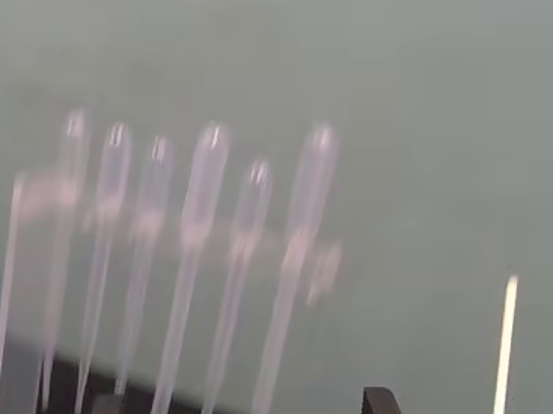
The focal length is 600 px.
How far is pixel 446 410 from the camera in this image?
0.688 meters

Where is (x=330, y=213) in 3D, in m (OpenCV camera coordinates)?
(0.059, 0.007, 0.672)

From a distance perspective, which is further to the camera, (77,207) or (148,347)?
(148,347)

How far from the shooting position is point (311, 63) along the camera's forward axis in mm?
644

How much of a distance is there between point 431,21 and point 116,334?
505 millimetres

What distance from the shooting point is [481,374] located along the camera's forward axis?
0.672 metres

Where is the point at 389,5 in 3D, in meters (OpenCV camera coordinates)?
(0.113, -0.206, 0.617)

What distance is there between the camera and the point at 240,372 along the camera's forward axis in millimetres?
694

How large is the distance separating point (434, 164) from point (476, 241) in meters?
0.092

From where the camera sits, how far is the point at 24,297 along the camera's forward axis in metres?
0.296

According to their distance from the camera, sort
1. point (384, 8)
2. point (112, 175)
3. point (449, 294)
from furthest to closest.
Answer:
point (449, 294) > point (384, 8) > point (112, 175)

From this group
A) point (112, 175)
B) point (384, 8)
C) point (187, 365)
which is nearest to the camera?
point (112, 175)

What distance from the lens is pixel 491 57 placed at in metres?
0.609

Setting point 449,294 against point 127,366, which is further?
point 127,366

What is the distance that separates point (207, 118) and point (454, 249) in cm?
30.5

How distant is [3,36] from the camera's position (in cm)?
70.4

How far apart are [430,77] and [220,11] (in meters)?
0.234

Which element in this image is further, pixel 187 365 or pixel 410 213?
pixel 187 365

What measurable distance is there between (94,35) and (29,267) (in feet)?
1.520

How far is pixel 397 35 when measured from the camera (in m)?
0.621

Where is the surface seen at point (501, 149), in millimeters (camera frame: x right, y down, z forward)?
(224, -58, 624)

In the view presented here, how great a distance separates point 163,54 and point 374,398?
1.881 ft

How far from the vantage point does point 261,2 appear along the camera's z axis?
64.0 cm
